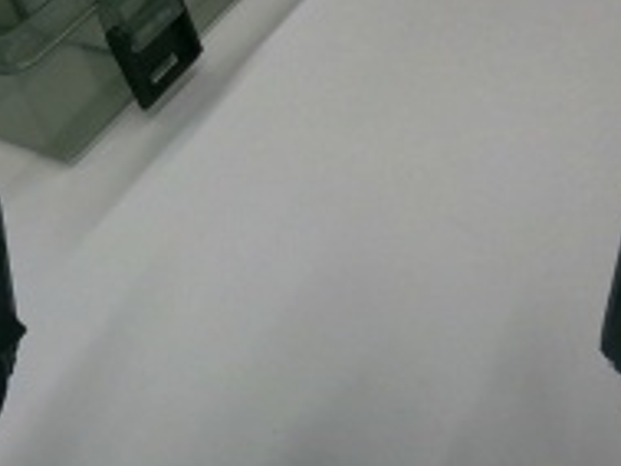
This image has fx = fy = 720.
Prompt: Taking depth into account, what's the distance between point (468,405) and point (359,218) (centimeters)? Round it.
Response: 5 centimetres

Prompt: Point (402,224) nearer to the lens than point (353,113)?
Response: Yes

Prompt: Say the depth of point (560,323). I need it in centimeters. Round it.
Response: 14 centimetres

